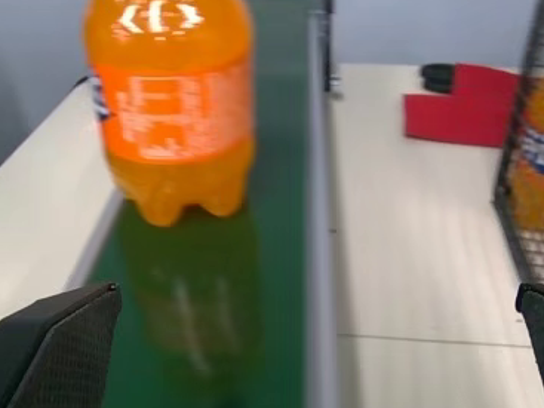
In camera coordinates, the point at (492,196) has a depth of 39.3 cm.
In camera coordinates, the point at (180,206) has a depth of 24.0 cm.
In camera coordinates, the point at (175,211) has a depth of 24.0 cm.
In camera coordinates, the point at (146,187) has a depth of 23.2 cm.
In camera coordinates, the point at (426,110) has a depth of 51.3 cm.
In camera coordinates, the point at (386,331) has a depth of 29.3 cm.
